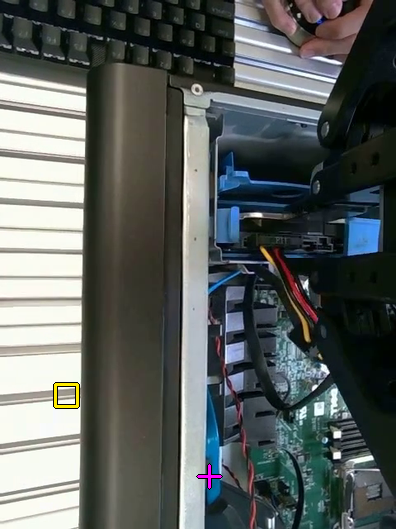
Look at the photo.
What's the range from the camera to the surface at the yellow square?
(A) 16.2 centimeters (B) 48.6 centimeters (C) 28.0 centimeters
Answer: C
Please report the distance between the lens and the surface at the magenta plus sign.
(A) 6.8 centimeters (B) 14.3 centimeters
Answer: B
